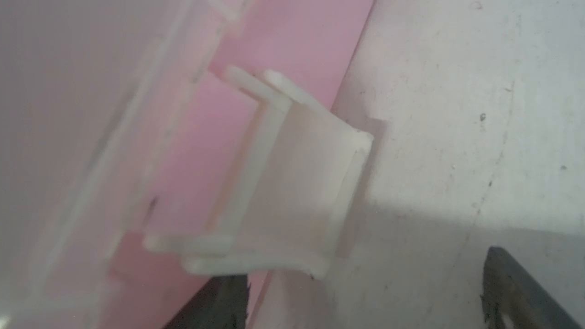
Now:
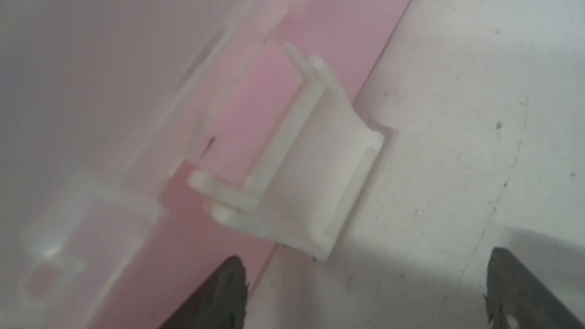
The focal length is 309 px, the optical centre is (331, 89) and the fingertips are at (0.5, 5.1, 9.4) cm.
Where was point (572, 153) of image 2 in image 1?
[562, 144]
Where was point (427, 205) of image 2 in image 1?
[409, 211]
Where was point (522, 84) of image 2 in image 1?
[507, 68]
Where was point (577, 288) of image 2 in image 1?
[567, 291]
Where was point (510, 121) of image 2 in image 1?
[494, 112]
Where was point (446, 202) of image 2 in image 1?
[429, 207]
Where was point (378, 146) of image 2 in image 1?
[368, 147]
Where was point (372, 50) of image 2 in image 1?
[344, 45]
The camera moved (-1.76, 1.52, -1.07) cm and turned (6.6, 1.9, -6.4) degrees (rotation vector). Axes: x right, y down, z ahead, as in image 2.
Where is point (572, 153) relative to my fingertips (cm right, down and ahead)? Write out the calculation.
Match in image 1: (562, 144)
Lens distortion: small
With the camera's turn undone = (562, 144) rotated by (-6.6, -1.9, 6.4) degrees = (544, 205)
Parallax in y = 205 - 153 = 52 px
Pixels from centre = 205 - 89 = 116 px
Depth = (focal length × move down - pixels from centre × move ahead) / parallax = (309 × 1.52 - 116 × (-1.07)) / 52 = (469.68 - (-124.12)) / 52 = 593.8 / 52 = 11.4 cm
Right of the camera ≈ 8.9 cm
Down from the camera ≈ 2.2 cm
Offset = (right, down, depth) - fingertips = (8.9, 2.2, 11.4) - (0.5, 5.1, 9.4) = (8.4, -2.9, 2.0) cm
Between the fingers? no
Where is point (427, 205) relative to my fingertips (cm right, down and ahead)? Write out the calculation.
Match in image 1: (409, 211)
Lens distortion: small
With the camera's turn undone = (409, 211) rotated by (-6.6, -1.9, 6.4) degrees = (385, 261)
Parallax in y = 261 - 205 = 56 px
Pixels from centre = 261 - 89 = 172 px
Depth = (focal length × move down - pixels from centre × move ahead) / parallax = (309 × 1.52 - 172 × (-1.07)) / 56 = (469.68 - (-184.04)) / 56 = 653.72 / 56 = 11.7 cm
Right of the camera ≈ 3.6 cm
Down from the camera ≈ 4.1 cm
Offset = (right, down, depth) - fingertips = (3.6, 4.1, 11.7) - (0.5, 5.1, 9.4) = (3.1, -1.0, 2.3) cm
Between the fingers? no
